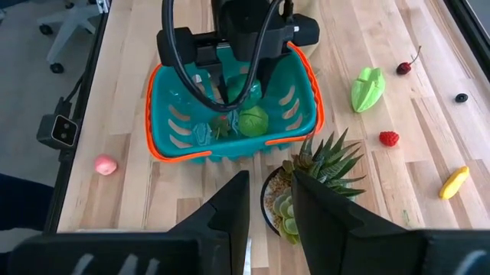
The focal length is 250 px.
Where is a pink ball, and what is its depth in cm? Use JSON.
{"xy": [106, 164], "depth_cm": 38.3}
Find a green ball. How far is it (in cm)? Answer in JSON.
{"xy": [253, 118], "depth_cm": 37.7}
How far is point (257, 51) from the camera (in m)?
0.239
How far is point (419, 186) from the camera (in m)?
0.364
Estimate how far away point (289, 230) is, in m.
0.285
